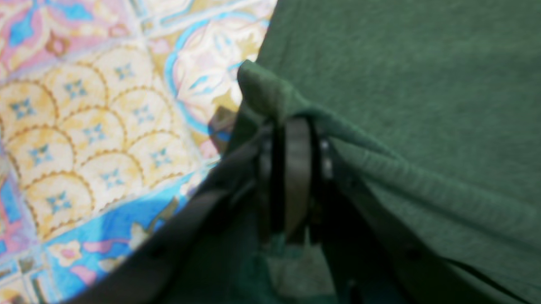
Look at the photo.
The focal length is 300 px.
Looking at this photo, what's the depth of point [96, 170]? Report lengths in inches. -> Close to 7in.
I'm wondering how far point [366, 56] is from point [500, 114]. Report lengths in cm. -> Straight line: 10cm.
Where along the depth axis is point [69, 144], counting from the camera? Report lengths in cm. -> It's roughly 18cm from the lens.
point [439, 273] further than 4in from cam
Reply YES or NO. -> NO
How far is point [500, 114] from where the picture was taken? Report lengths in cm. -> About 20cm from the camera.
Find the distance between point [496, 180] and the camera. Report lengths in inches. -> About 8in.
